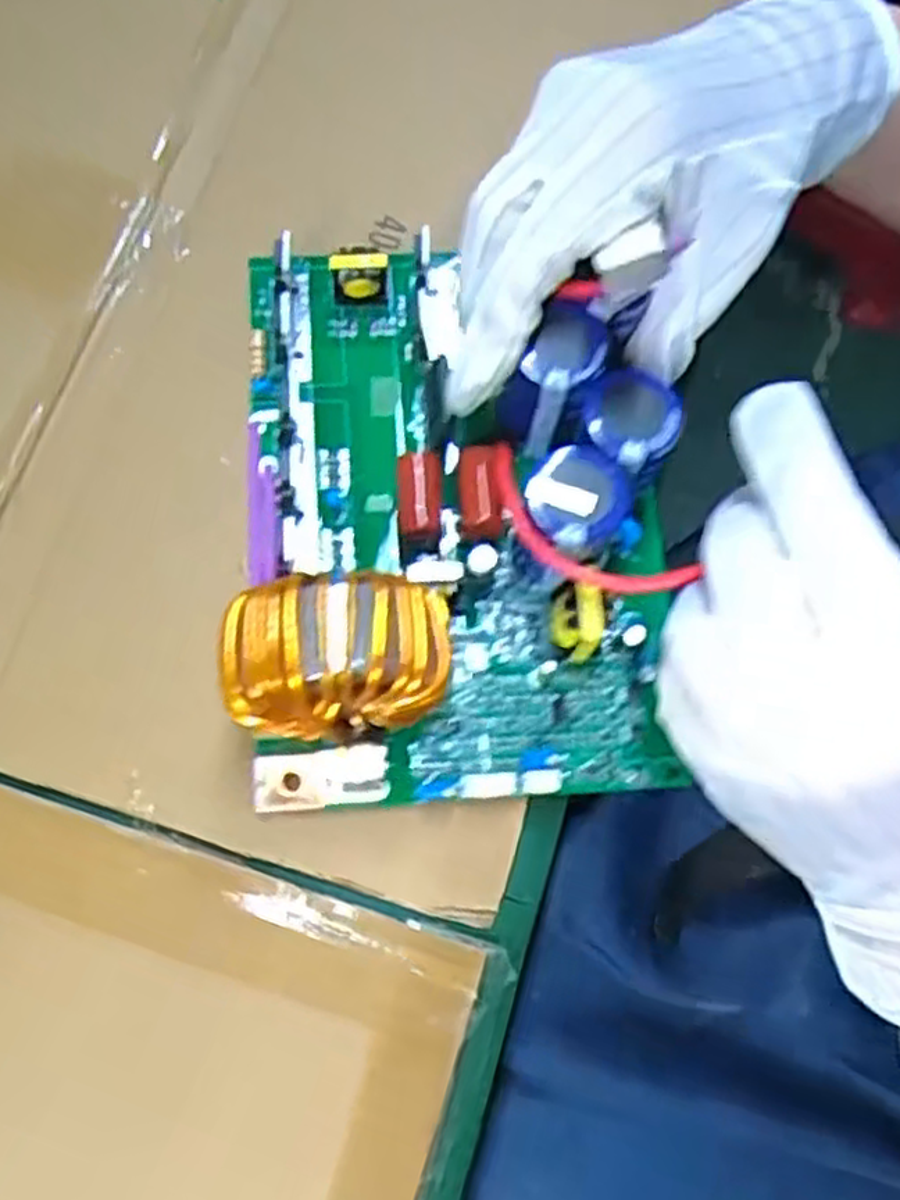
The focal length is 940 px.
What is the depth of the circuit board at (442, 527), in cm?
29.4
